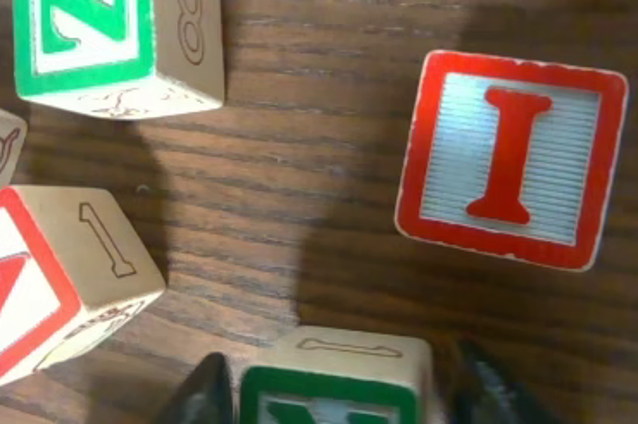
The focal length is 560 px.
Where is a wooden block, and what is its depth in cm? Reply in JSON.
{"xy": [518, 119], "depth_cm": 8.3}
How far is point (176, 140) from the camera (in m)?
0.130
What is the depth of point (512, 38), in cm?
11.2
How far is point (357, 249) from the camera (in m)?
0.119
